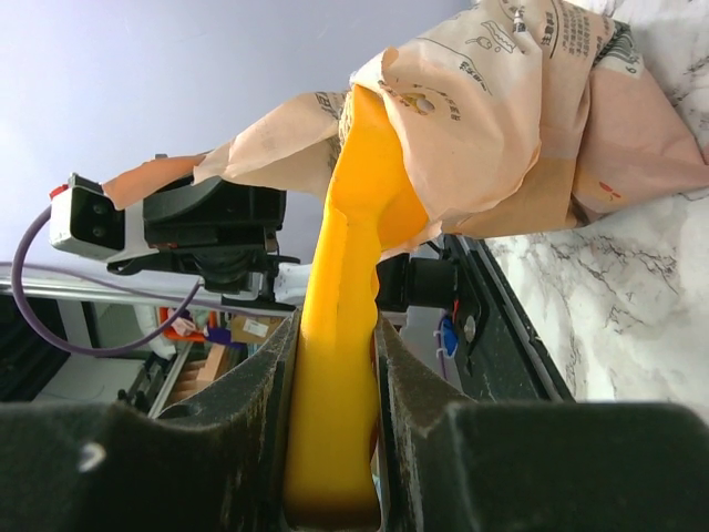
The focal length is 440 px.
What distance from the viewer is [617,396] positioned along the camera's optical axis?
0.809 feet

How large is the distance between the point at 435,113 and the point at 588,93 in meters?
0.095

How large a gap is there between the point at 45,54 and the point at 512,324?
0.794 meters

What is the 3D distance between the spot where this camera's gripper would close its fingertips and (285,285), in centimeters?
52.3

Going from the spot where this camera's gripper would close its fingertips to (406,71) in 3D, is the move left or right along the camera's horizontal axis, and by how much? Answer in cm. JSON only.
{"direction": "right", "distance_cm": 2.8}

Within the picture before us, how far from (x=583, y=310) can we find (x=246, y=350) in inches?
110.38

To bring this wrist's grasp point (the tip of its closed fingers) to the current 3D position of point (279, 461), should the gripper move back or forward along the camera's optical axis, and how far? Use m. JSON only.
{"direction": "back", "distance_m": 0.063}

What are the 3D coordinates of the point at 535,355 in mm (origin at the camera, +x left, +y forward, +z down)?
(-146, 354, 71)

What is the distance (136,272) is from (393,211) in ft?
0.975

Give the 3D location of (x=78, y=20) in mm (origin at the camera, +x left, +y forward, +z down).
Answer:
(426, 655, -377)

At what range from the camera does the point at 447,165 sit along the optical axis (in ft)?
0.576

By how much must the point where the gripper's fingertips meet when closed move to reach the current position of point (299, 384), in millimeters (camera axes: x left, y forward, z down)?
(9, -39, 9)

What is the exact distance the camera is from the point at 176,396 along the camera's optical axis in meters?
2.524

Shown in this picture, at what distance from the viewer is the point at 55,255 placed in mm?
846

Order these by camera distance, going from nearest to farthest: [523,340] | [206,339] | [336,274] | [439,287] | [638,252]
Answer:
[336,274] → [638,252] → [523,340] → [439,287] → [206,339]

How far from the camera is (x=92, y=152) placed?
0.760m

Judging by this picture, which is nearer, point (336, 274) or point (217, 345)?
point (336, 274)

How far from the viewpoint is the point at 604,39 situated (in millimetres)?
221

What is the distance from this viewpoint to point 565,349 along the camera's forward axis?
0.998ft

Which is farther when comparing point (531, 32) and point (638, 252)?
point (638, 252)

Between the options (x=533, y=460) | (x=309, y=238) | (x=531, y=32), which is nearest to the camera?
(x=533, y=460)

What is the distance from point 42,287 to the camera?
85.2 cm

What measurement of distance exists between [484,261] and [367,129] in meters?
0.338

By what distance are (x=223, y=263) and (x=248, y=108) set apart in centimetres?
42.4

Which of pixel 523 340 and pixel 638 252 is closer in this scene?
pixel 638 252

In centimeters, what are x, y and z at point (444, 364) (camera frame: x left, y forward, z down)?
(-12.0, 59.9, 13.2)

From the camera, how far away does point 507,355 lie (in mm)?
400
